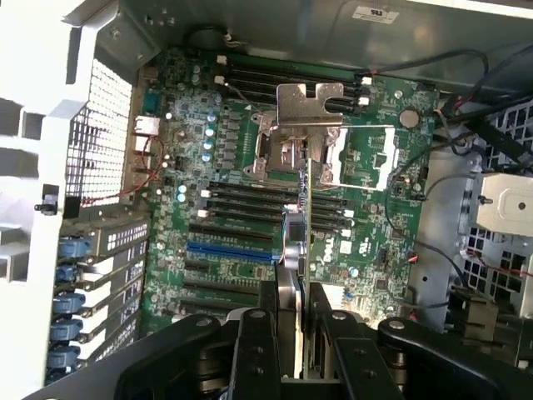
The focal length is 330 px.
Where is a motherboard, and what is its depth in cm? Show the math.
Pixel: (221, 192)
Opposite edges: (146, 189), (419, 214)
Span in the image = sqrt((419 - 146)**2 + (214 - 189)**2) = 274 px
True span ~ 29.1 cm
Depth = focal length * true span / span in the image = 330 * 29.1 / 274 = 35.0 cm
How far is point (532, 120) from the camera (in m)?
0.294
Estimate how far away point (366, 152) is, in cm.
34.4
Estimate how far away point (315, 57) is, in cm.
32.6
